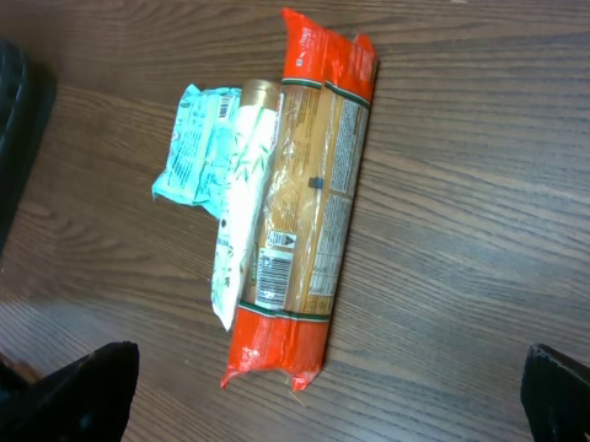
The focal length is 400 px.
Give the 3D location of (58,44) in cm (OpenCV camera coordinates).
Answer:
(-32.8, -24.6, 58.0)

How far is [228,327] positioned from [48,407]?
0.273 meters

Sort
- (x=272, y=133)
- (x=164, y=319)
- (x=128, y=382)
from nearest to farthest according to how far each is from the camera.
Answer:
(x=128, y=382) → (x=272, y=133) → (x=164, y=319)

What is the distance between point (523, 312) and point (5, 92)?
1.966ft

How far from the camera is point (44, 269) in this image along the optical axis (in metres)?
0.529

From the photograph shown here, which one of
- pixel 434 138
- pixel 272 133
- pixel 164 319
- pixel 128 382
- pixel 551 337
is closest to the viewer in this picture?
pixel 128 382

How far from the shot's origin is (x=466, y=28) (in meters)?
0.314

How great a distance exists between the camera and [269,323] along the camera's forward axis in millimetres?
302

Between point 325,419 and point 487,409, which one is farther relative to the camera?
point 325,419

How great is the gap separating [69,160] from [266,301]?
0.377m

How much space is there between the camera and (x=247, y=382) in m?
0.369

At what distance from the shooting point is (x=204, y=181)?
388 millimetres

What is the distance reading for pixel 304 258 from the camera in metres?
0.309

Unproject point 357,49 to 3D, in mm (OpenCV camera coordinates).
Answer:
(52, -142, 327)

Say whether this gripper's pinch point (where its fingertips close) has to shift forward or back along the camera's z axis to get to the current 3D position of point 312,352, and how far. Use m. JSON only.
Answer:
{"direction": "forward", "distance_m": 0.223}

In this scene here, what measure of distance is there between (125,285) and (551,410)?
44.9 cm

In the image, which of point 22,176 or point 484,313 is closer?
point 484,313

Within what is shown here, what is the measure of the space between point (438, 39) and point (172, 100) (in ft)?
0.954

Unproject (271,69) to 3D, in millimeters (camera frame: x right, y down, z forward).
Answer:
(-23, -152, 402)

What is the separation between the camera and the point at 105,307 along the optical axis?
18.46 inches

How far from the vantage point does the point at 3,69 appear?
19.39 inches

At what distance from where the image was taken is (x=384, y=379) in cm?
31.1

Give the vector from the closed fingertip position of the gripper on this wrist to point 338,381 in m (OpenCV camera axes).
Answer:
(0.029, 0.098, 0.234)

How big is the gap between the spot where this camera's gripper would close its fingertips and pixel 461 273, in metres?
0.232

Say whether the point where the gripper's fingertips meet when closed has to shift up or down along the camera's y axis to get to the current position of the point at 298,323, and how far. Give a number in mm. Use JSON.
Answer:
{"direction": "down", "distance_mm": 44}

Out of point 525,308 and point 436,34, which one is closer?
point 525,308

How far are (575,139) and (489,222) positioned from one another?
84 mm
